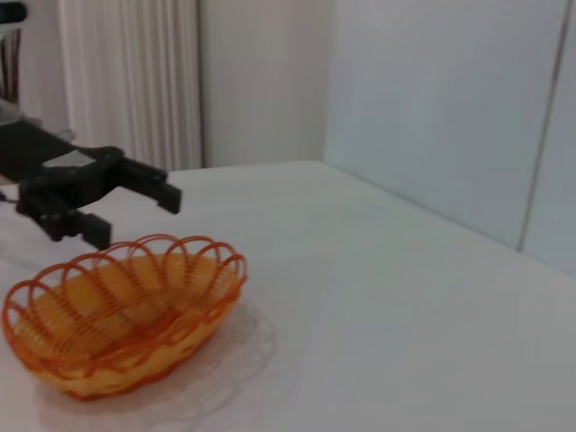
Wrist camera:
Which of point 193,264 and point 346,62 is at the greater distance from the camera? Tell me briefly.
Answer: From the camera's viewpoint, the farther of point 193,264 and point 346,62 is point 346,62.
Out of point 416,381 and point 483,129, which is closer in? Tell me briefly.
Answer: Of point 416,381 and point 483,129, nearest the camera position is point 416,381.
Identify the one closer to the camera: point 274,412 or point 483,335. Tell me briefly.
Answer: Looking at point 274,412 and point 483,335, what sits nearer the lens is point 274,412.
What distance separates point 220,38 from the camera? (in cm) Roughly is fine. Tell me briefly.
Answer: From where the picture was taken, point 220,38 is about 162 centimeters away.
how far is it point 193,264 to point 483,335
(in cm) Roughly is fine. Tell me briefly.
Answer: The estimated distance from point 483,335 to point 193,264 is 22 centimeters.
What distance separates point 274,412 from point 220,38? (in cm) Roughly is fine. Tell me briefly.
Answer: The real-world distance between point 274,412 and point 220,38 is approximately 147 centimeters.
